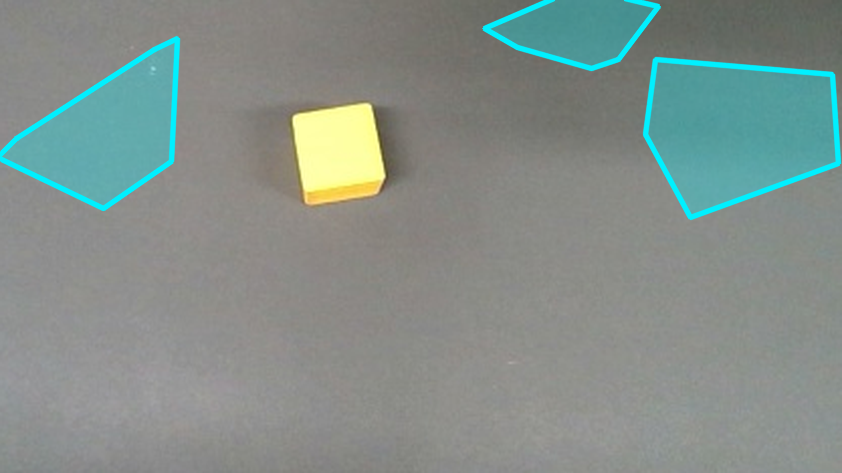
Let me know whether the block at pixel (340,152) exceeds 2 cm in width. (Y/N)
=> Y
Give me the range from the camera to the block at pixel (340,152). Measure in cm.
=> 47.9 cm
